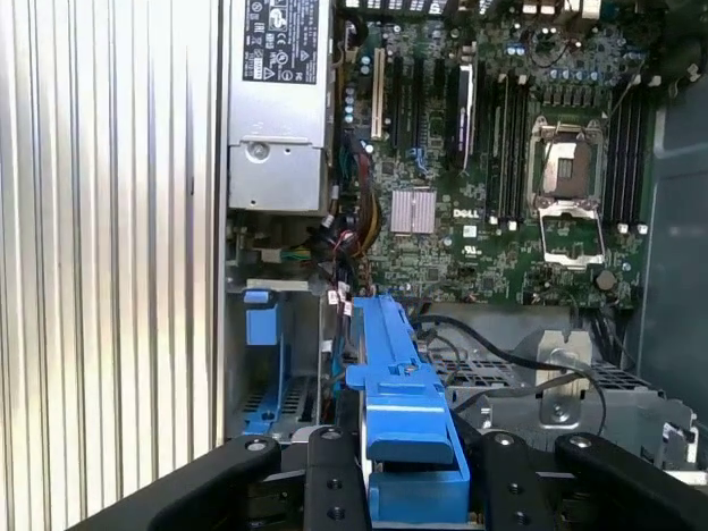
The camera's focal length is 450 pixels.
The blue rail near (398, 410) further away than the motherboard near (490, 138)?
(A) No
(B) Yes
A
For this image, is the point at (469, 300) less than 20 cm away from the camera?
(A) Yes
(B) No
B
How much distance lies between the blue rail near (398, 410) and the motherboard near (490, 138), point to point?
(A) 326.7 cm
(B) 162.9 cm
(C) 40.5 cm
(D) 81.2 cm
C
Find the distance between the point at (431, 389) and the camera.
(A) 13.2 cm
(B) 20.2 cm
A
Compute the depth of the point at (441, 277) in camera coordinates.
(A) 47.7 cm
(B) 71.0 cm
A
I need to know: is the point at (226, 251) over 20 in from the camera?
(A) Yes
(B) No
B
